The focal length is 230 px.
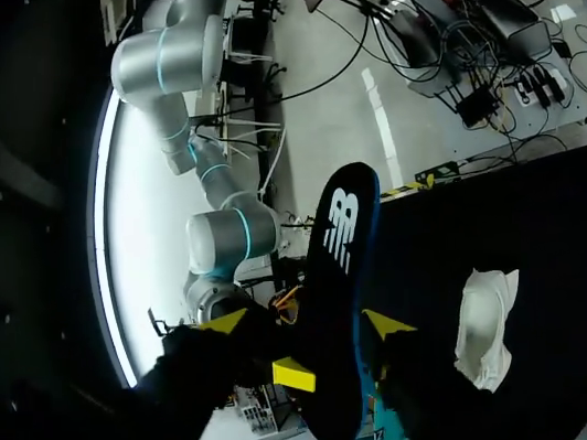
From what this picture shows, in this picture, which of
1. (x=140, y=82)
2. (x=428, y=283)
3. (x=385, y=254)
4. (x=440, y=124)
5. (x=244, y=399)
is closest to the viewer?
(x=140, y=82)

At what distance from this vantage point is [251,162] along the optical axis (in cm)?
340.4

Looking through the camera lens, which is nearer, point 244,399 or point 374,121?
point 374,121

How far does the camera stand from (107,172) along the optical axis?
7.941ft

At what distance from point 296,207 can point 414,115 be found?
70.04 inches

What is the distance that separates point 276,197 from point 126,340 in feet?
9.992

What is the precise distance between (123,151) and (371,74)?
10.581ft

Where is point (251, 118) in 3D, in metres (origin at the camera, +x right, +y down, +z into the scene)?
(-0.667, -1.579, 3.339)

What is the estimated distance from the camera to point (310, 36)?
80.89 inches

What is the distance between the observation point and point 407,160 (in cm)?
128.8

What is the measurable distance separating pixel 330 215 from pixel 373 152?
5.133 feet

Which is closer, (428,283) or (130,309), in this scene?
(428,283)

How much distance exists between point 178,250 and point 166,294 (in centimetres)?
61.9

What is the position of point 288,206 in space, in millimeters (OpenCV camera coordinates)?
(-62, -167, 2932)

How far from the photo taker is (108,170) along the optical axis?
2.452m

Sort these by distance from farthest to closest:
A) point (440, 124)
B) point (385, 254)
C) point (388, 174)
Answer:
point (388, 174) > point (440, 124) > point (385, 254)

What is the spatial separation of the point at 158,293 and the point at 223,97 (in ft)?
9.172

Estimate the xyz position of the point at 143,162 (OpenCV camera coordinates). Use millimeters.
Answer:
(-2093, -819, 2698)

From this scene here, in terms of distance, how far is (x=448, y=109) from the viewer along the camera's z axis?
0.862m

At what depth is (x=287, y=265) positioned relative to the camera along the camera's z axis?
2562 millimetres

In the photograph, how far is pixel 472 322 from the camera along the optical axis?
0.854ft

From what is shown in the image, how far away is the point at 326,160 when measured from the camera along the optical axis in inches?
82.87

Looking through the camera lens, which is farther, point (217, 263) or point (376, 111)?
point (376, 111)
